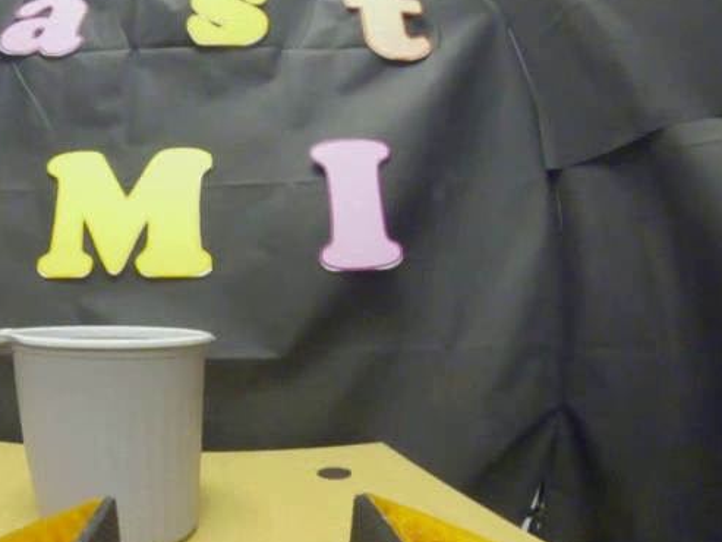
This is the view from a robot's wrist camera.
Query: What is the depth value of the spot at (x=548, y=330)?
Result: 34.7 inches.
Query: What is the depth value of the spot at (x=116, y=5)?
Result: 30.4 inches.
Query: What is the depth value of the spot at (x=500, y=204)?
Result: 34.7 inches.
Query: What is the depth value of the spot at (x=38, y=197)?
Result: 26.7 inches.
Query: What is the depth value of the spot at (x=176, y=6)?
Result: 31.3 inches.
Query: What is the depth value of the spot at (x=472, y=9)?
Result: 37.8 inches.
